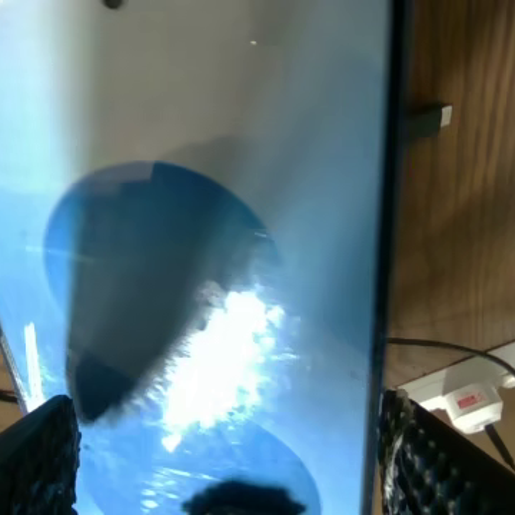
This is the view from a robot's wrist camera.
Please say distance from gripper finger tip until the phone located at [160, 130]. 6.1 cm, roughly.
